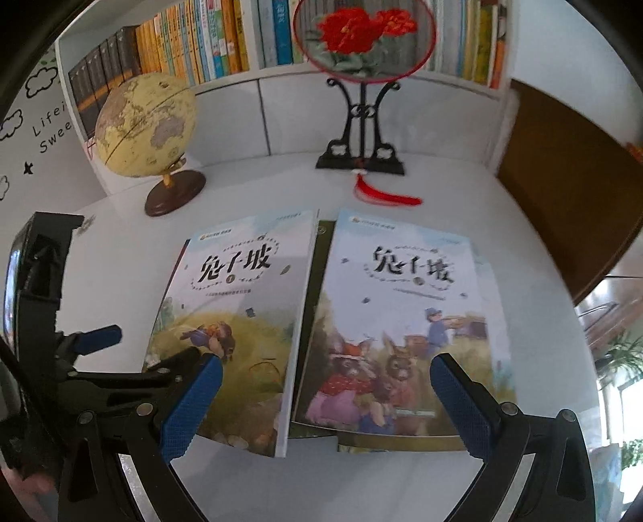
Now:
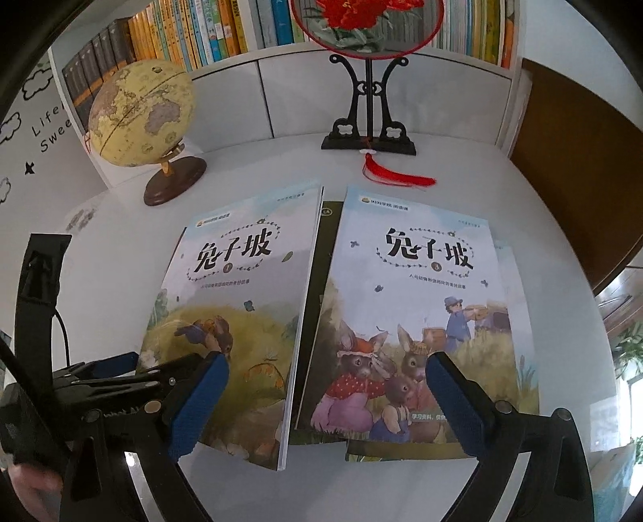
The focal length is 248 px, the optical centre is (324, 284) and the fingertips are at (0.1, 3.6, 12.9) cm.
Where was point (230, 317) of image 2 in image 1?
[233, 322]
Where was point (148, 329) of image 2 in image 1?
[153, 334]
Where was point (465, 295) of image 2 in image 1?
[445, 307]
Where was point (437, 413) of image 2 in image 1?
[418, 409]
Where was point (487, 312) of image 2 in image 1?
[465, 321]
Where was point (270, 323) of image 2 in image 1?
[269, 327]
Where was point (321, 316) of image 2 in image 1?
[315, 324]
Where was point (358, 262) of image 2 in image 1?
[348, 276]
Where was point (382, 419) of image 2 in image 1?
[369, 413]
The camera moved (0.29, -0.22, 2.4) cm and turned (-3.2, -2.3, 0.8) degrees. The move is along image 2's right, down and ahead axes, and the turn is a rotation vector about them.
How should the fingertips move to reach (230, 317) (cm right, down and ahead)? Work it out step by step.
Match in image 1: (233, 322)
Lens distortion: small
Corrected for the turn = (233, 322) rotated by (3.2, 2.3, -0.8) degrees = (245, 309)
Shift in x = 245 - 230 = 15 px
Pixels from centre = 245 - 324 = -79 px
Depth = (focal length * move right - pixels from centre * move ahead) / shift = (248 * 0.29 - (-79) * 2.4) / 15 = (71.92 - (-189.6)) / 15 = 261.52 / 15 = 17.4 cm
Right of the camera ≈ -7.0 cm
Down from the camera ≈ 2.4 cm
Offset = (right, down, depth) - fingertips = (-7.0, 2.4, 17.4) - (0.1, 3.6, 12.9) = (-7.1, -1.2, 4.5) cm
Between the fingers? no
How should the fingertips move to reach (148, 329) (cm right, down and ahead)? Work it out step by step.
Match in image 1: (153, 334)
Lens distortion: too large to triangulate
Estimated depth ≈ 19.4 cm
Right of the camera ≈ -17.2 cm
Down from the camera ≈ 4.4 cm
Offset = (right, down, depth) - fingertips = (-17.2, 4.4, 19.4) - (0.1, 3.6, 12.9) = (-17.3, 0.8, 6.5) cm
Between the fingers? no
